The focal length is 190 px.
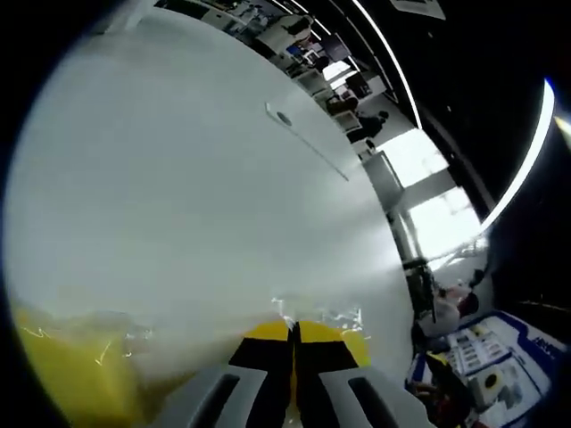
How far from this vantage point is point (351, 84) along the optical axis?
2449 millimetres

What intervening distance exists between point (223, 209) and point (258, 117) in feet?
0.62

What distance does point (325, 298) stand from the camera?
0.20 meters

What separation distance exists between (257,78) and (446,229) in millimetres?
4765

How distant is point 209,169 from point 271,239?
83 millimetres

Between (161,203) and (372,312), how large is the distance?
323mm

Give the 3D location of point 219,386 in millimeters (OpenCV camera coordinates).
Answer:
(-26, 53, 45)

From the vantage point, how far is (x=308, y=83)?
186.3 centimetres

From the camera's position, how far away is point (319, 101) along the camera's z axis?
285.7 cm

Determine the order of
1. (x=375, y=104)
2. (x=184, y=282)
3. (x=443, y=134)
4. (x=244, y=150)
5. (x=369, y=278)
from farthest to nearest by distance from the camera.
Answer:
1. (x=375, y=104)
2. (x=443, y=134)
3. (x=369, y=278)
4. (x=244, y=150)
5. (x=184, y=282)

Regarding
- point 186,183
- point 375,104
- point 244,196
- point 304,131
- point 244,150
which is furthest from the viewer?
point 375,104

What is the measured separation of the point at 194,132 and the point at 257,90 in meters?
0.24

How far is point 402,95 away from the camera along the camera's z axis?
12.158 feet

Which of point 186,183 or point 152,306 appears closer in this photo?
point 152,306

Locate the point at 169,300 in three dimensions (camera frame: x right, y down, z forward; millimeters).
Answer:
(-70, 37, 83)

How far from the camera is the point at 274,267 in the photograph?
0.16 m

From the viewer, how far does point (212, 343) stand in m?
0.09

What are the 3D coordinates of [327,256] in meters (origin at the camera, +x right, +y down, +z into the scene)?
(0.041, 0.029, 0.235)

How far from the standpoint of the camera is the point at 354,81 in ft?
7.86

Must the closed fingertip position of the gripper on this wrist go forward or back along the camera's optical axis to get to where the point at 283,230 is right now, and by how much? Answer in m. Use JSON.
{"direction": "forward", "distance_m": 0.062}

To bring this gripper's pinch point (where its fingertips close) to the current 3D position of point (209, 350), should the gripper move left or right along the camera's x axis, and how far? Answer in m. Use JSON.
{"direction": "left", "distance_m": 0.048}

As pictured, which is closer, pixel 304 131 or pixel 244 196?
pixel 244 196

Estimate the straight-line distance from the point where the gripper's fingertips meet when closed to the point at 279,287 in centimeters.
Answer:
3.1

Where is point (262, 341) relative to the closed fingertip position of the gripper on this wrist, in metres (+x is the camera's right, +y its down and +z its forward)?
(-0.013, 0.003, -0.044)

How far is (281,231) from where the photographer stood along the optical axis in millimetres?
184

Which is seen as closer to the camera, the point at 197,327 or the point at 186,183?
the point at 197,327

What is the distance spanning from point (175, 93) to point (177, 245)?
172mm
